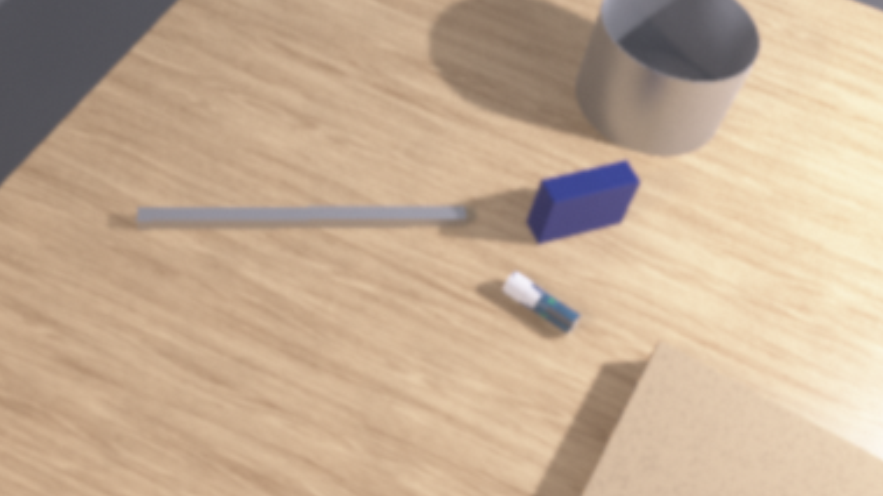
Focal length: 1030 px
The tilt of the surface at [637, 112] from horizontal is 89 degrees.
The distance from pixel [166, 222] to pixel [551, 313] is 346 millimeters.
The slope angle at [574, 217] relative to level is 90 degrees.
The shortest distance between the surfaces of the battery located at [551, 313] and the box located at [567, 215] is 49 millimeters.
